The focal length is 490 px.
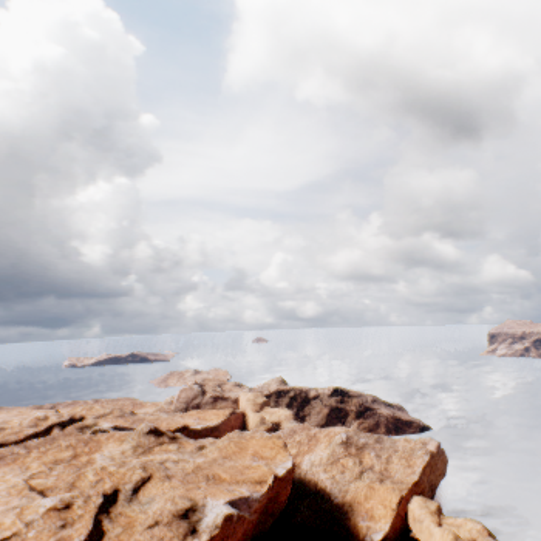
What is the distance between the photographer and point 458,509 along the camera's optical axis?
61660 millimetres

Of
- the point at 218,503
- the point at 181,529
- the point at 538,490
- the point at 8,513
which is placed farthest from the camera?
the point at 538,490

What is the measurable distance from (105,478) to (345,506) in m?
27.4

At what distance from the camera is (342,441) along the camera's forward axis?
69.5 metres

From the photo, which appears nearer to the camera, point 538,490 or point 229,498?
point 229,498

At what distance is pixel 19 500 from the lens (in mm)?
46074

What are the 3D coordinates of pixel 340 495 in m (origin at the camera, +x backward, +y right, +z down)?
(-59.55, 9.16, 28.50)

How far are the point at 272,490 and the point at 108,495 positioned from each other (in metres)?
14.8

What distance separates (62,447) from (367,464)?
38757 millimetres

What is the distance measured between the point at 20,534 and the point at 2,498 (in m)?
7.39

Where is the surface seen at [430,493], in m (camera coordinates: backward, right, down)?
(-63.56, 22.11, 30.98)

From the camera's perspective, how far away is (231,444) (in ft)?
189

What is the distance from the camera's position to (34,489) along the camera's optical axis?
50.2 meters

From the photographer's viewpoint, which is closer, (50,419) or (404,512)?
(404,512)

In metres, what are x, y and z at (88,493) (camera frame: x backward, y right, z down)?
(-44.56, -15.19, 19.79)

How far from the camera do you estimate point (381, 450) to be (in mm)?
68114

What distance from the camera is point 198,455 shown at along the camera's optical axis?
2268 inches

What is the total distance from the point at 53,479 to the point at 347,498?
3232cm

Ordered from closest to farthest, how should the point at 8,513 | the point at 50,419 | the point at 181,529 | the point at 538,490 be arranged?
the point at 181,529, the point at 8,513, the point at 538,490, the point at 50,419

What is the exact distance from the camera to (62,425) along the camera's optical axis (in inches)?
3182

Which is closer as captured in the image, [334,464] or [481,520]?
[481,520]

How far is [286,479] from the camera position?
50548 mm

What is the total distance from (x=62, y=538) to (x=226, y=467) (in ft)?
57.9
